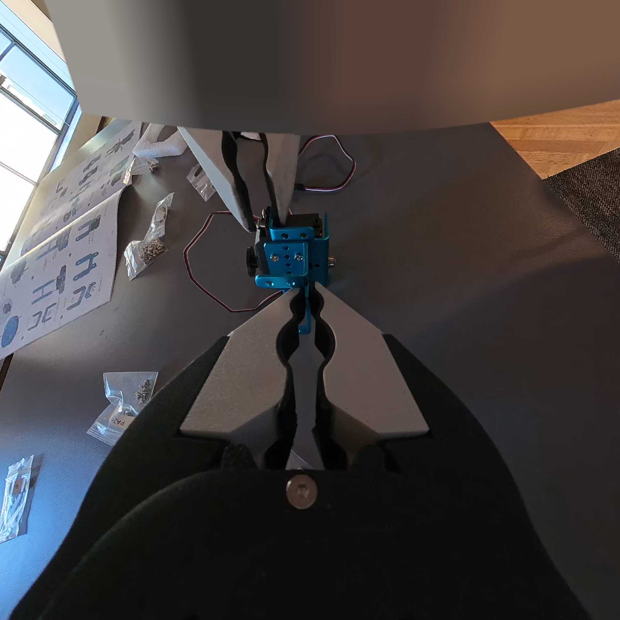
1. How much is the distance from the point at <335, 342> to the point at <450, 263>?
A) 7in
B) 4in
B
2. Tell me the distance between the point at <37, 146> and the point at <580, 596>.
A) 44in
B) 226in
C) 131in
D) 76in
B
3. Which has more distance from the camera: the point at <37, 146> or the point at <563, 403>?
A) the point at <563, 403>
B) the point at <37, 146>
B
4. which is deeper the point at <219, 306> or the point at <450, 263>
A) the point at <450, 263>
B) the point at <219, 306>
B
